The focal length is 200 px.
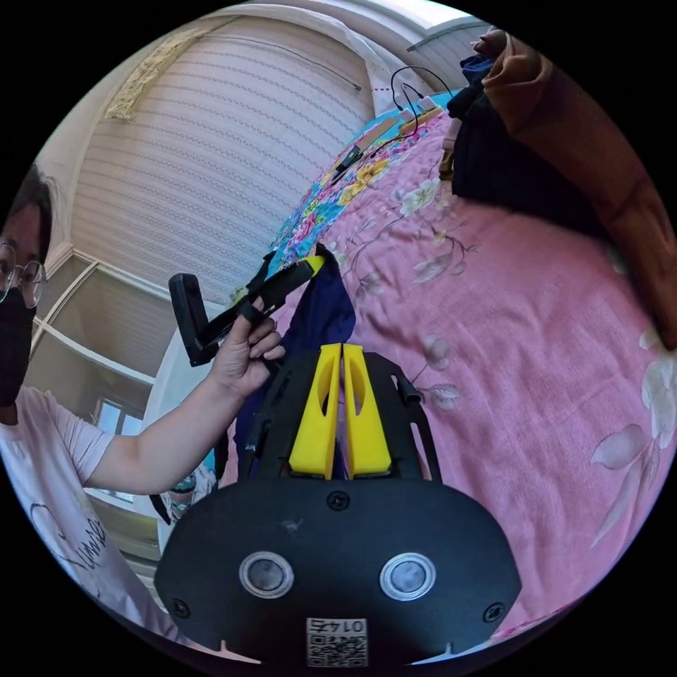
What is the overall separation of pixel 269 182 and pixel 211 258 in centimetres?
88.7

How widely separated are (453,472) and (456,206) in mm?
315

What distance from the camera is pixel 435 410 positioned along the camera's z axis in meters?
0.158

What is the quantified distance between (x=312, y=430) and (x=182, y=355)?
1.868 metres

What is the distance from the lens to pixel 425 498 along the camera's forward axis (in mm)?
42

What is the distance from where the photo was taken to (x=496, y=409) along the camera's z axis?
117 millimetres

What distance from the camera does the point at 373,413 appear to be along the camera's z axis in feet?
0.246

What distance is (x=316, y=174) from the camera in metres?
1.228

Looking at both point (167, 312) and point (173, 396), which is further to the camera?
point (167, 312)

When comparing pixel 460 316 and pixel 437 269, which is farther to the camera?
pixel 437 269

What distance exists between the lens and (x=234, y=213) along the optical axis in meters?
1.316

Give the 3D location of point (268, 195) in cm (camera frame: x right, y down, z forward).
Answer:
(-57.8, -121.7, 128.5)

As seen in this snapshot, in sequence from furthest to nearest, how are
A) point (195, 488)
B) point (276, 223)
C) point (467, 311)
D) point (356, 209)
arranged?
point (276, 223)
point (195, 488)
point (356, 209)
point (467, 311)

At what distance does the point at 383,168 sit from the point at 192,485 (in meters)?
1.390

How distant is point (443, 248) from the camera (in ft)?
0.690

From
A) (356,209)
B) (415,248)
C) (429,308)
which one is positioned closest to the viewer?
(429,308)

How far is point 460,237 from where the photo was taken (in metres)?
0.194

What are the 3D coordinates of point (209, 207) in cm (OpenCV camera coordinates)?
(-109.3, -115.1, 120.6)

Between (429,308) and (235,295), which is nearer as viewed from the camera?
(429,308)

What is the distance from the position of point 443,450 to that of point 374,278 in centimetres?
24.9

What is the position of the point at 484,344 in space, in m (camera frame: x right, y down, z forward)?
(0.124, 0.000, 0.142)

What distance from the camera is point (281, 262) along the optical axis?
36.74 inches

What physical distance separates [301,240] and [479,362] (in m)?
0.861
